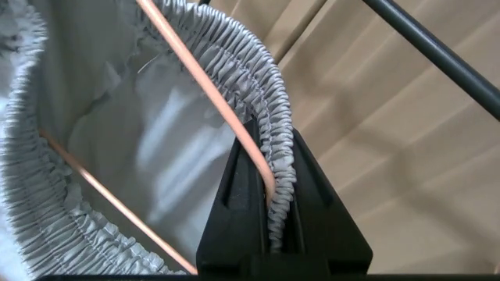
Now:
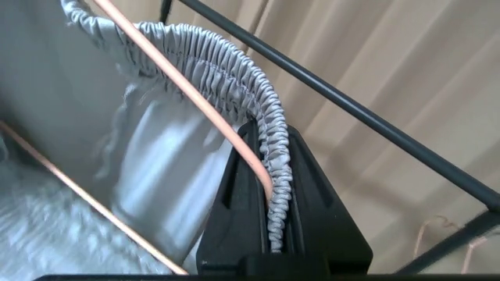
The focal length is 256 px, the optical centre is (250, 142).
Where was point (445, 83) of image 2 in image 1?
out of view
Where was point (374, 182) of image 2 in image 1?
[438, 196]
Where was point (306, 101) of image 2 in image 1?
[384, 84]
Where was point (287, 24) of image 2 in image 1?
out of view
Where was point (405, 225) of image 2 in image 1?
[462, 253]
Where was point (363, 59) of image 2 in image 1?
[483, 43]
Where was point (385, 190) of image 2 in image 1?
[450, 208]
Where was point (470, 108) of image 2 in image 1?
out of view
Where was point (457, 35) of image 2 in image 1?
out of view
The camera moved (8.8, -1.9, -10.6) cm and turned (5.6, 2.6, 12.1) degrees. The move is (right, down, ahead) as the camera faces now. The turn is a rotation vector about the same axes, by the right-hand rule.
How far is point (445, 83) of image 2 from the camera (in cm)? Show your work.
Same point in image 1: out of view, so can't triangulate
Depth ≈ 53.0 cm
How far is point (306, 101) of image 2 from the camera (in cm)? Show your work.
Same point in image 1: (384, 84)
Lens distortion: small
Corrected for the turn = (384, 84) rotated by (-5.6, -2.6, -12.1) degrees = (355, 86)
Disparity in x = 355 - 306 = 49 px
Pixels from centre = 355 - 250 = 105 px
Depth = (focal length × move right - pixels from centre × move ahead) / disparity = (256 × 8.8 - 105 × (-10.6)) / 49 = (2252.8 - (-1113)) / 49 = 3365.8 / 49 = 68.7 cm
